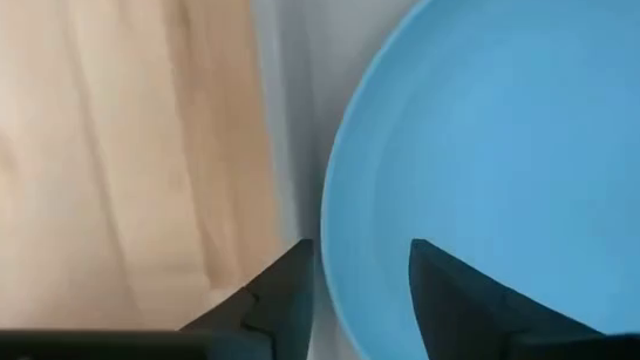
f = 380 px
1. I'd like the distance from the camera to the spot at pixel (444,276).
8.0 centimetres
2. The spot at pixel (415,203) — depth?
18.2 centimetres
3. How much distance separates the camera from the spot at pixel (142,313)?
20.7 centimetres
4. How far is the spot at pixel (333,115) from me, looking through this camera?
18.1 centimetres
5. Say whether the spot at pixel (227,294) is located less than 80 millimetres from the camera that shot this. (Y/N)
N
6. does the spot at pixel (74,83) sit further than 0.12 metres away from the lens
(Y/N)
Y
